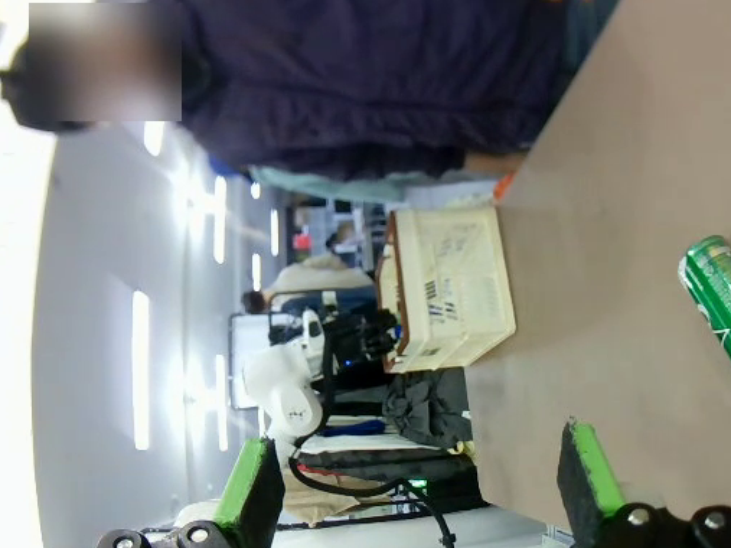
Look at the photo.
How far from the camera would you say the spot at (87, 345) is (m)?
2.46

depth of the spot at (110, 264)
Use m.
2.72

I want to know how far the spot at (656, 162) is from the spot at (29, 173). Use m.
2.52

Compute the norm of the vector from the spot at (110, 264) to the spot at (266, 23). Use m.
2.45

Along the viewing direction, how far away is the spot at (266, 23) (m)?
0.66

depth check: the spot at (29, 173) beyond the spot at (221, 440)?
No

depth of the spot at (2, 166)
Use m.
2.05

